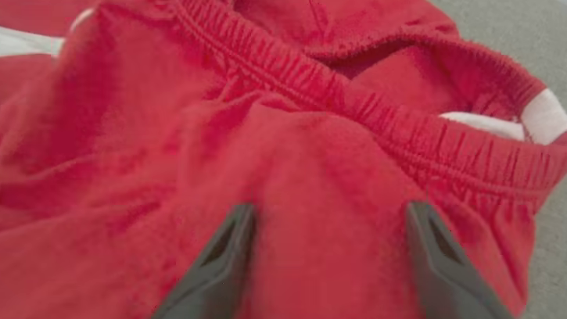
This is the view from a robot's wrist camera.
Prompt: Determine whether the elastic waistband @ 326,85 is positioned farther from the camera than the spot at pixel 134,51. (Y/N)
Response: N

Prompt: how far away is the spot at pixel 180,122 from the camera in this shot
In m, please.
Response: roughly 0.144 meters

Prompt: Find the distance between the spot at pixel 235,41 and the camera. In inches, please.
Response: roughly 5.8 inches

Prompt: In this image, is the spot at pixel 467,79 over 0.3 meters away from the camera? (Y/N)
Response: N

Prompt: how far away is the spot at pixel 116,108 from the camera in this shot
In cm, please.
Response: roughly 15.6 centimeters

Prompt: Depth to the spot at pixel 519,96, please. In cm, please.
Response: roughly 12.7 centimeters

